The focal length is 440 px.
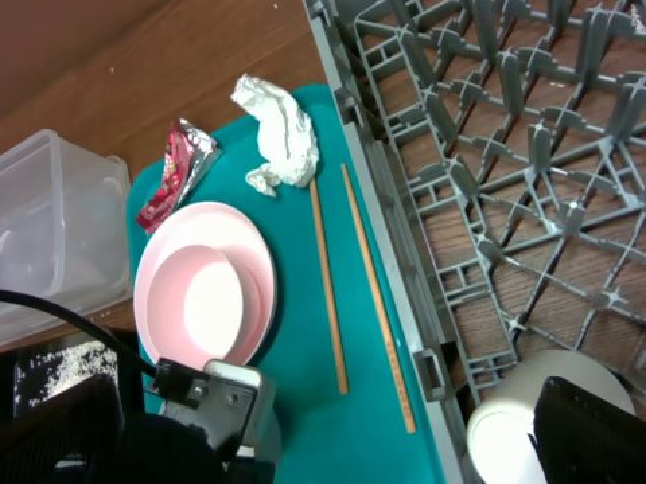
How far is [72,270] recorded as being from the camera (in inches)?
17.14

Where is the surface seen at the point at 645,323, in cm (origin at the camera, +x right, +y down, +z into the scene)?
(20.5, 5.2, 27.4)

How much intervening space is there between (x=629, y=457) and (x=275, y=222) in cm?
38.8

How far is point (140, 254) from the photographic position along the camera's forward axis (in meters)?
0.51

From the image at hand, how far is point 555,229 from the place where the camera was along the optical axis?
314 mm

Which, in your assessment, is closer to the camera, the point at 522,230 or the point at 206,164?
the point at 522,230

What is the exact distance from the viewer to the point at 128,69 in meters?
0.59

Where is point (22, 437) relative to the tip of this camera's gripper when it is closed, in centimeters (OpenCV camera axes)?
(-4.7, -0.4, -2.8)

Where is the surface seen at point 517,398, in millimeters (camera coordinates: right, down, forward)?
(99, 80, 222)

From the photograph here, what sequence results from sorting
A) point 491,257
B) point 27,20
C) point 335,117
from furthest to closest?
1. point 27,20
2. point 335,117
3. point 491,257

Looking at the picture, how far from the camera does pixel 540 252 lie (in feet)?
1.06

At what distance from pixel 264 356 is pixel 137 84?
0.40 meters

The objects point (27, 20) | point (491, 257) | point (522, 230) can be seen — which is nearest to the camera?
point (491, 257)

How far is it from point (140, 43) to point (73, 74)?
143mm

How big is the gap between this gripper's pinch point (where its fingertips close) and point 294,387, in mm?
326

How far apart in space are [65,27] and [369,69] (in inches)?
17.99

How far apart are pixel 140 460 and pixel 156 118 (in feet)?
1.58

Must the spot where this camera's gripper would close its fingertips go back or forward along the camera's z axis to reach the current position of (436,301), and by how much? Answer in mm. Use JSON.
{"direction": "forward", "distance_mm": 222}

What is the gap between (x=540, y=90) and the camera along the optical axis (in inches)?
13.44

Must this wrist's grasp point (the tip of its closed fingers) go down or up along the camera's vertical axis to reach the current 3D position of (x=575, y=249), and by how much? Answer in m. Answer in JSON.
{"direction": "up", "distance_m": 0.029}

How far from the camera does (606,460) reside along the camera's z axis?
0.07 metres

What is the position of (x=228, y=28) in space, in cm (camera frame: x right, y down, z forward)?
(-11.2, -25.2, 51.5)

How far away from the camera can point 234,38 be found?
0.51 m

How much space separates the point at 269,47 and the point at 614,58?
1.077ft

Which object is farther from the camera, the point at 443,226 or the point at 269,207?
the point at 269,207

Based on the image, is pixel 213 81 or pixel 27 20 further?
pixel 27 20

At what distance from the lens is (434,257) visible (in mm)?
361
